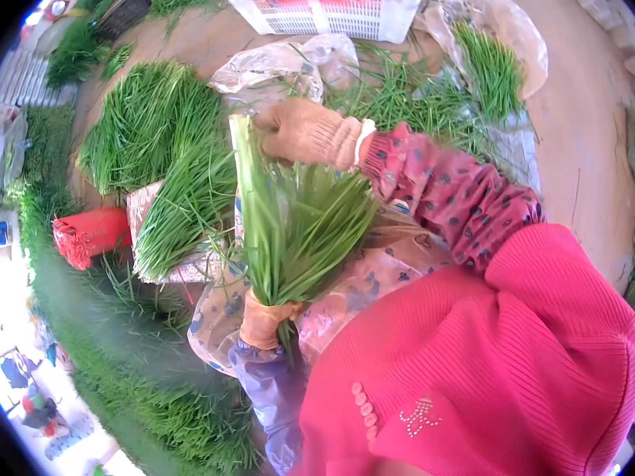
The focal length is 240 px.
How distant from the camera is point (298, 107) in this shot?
23.9cm

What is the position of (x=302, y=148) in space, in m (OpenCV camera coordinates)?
(-0.017, -0.092, 0.240)

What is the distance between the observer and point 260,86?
797 mm

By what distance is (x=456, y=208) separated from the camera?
22.2 cm

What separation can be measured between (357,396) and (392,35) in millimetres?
962

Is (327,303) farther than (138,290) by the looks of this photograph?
No

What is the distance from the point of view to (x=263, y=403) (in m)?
0.30

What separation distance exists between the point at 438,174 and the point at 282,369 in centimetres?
33.8

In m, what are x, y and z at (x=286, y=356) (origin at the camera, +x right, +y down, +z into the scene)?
(-0.051, 0.188, 0.353)

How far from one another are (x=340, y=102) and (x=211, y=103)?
1.666ft

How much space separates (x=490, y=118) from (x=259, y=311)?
36.71 inches

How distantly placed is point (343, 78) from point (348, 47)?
128 millimetres

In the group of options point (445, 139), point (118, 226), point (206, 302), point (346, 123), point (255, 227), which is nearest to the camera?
point (346, 123)

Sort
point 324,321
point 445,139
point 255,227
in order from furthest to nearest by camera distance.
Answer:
point 445,139
point 324,321
point 255,227

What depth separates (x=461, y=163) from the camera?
8.47 inches

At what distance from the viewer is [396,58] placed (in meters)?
0.67

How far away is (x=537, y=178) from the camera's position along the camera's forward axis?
2.114 ft

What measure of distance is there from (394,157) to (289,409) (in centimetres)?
36.5

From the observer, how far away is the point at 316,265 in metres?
0.32

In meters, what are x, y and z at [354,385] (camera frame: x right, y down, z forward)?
(0.032, 0.137, 0.194)

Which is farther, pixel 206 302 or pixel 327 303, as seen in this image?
pixel 206 302

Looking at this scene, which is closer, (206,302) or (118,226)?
(206,302)

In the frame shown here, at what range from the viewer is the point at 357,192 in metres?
0.33
